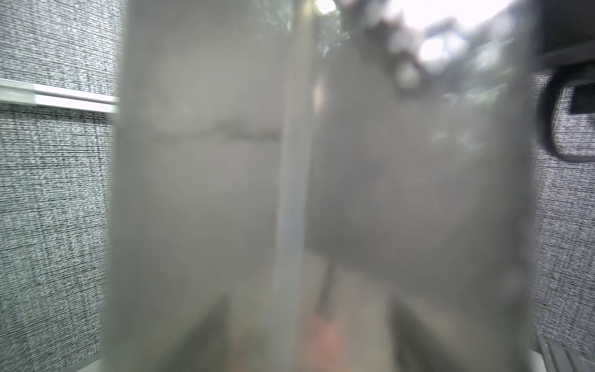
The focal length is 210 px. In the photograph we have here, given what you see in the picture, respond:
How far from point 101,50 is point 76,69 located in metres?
0.054

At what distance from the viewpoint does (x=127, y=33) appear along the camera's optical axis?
37.6 cm

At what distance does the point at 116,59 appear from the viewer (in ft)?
1.261

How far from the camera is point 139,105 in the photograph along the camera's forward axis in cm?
36.3

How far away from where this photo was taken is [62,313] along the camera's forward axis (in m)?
0.391

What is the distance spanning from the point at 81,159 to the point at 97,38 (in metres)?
0.205

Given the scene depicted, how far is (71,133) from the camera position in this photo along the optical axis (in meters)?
0.364

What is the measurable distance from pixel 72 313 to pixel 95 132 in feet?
1.082

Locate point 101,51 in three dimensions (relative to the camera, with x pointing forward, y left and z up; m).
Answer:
(0.374, 0.366, 0.233)

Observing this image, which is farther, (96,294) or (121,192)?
(96,294)

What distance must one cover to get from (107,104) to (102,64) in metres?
0.068

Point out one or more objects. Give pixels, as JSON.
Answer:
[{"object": "dip tube", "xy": [291, 193]}]

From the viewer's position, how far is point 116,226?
0.363 meters

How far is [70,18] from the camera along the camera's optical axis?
341 mm

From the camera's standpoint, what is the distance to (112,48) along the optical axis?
385 millimetres

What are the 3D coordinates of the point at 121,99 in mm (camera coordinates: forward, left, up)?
(367, 323, 149)
